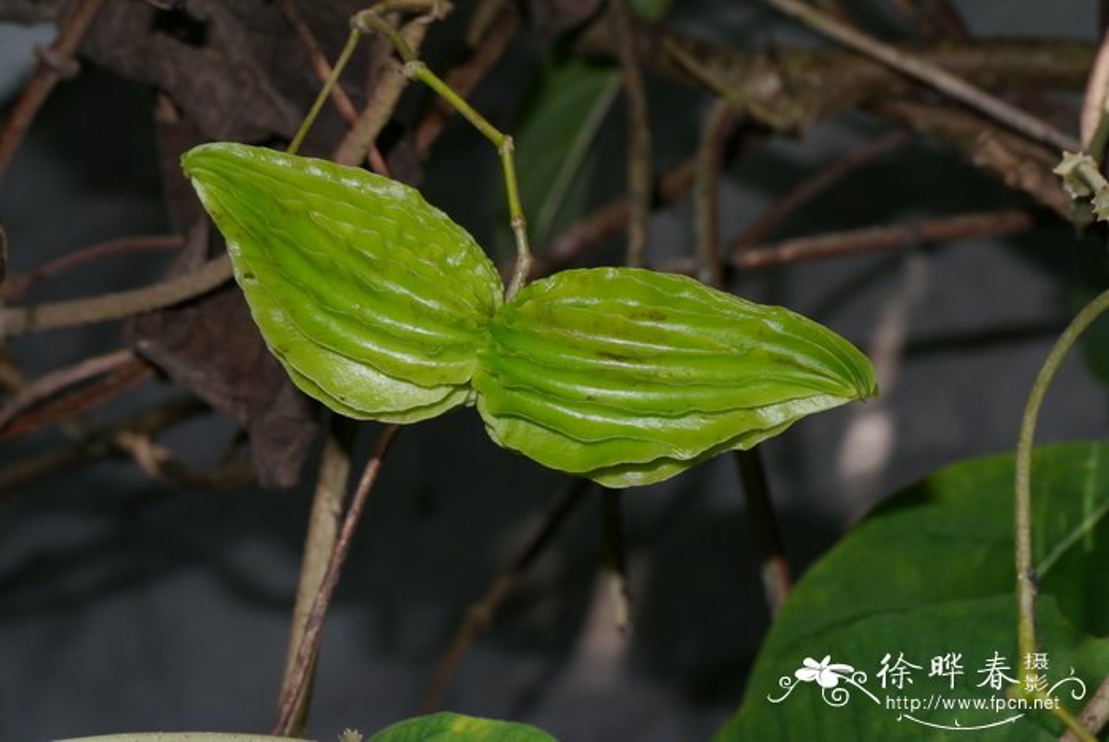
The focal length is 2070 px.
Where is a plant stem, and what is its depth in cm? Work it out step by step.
Position in the image: (317, 550)
Opposite edges: (289, 731), (342, 417)
Apparent size = sqrt((342 - 289)^2 + (731 - 417)^2) = 318 px
True size ≈ 4.9 cm
Depth = focal length * true size / apparent size = 2070 * 4.9 / 318 = 31.9 cm
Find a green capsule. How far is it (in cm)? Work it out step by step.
Position in the image: (651, 373)
Opposite edges: (474, 376), (870, 370)
Apparent size = sqrt((870 - 474)^2 + (376 - 370)^2) = 396 px
True size ≈ 4.9 cm
Depth = focal length * true size / apparent size = 2070 * 4.9 / 396 = 25.6 cm
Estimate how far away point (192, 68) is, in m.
0.32
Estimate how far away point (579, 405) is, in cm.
25.5
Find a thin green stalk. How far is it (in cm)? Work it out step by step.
Position in the image: (504, 162)
Opposite edges: (419, 61), (526, 279)
Apparent size = sqrt((526 - 419)^2 + (279 - 61)^2) = 243 px
True size ≈ 3.2 cm
Depth = focal length * true size / apparent size = 2070 * 3.2 / 243 = 27.3 cm
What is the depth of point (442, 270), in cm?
26.0
